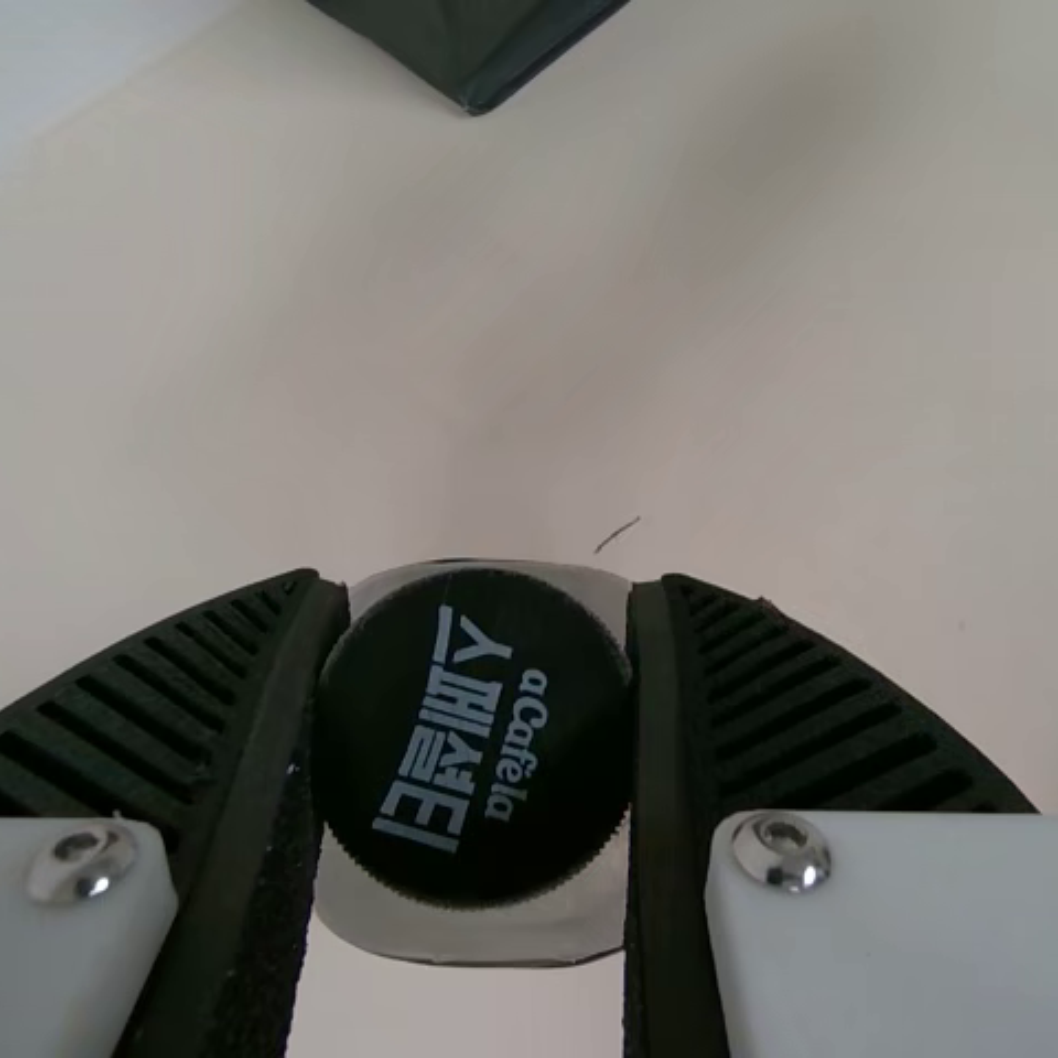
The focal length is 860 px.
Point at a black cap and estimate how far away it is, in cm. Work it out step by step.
Pixel: (472, 706)
Edge pixels: (472, 567), (472, 904)
Size in the image = 904 - 567 = 337 px
True size ≈ 3.8 cm
Depth = focal length * true size / size in the image = 860 * 3.8 / 337 = 9.7 cm
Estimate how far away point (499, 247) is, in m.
0.377
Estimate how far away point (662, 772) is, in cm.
8.5
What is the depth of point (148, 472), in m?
0.331
